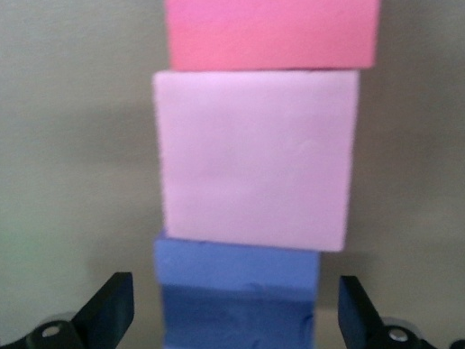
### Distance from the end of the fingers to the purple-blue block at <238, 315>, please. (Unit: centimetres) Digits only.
3.5

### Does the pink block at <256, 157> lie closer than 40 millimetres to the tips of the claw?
no

